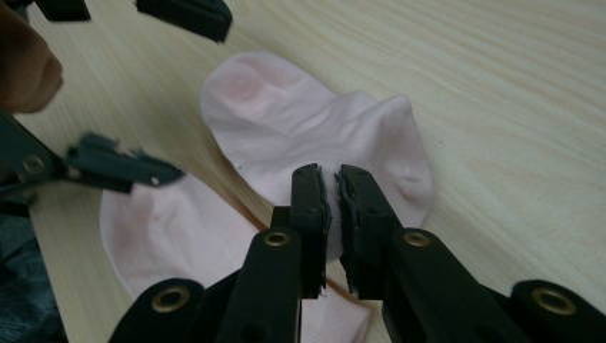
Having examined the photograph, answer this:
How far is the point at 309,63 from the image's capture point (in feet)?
0.692

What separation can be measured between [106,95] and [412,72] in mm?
250

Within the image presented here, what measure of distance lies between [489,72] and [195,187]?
0.598 ft

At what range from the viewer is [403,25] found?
0.199m

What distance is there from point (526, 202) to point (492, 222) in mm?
18

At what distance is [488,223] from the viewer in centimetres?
14.5

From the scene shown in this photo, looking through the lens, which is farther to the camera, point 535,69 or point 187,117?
point 187,117

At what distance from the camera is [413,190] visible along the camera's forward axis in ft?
0.489

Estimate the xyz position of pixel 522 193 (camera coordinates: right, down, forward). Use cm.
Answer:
(10.3, 1.1, 14.5)

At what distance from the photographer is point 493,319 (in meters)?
0.047

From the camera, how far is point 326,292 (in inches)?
6.07

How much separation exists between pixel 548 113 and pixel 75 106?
35.0 cm

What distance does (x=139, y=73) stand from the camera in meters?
0.264

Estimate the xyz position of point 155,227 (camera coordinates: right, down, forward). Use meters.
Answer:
(-0.091, 0.035, 0.192)

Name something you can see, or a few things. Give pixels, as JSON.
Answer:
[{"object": "pink sock", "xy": [315, 153]}]

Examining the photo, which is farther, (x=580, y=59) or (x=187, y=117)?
(x=187, y=117)

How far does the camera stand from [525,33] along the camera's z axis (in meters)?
0.173
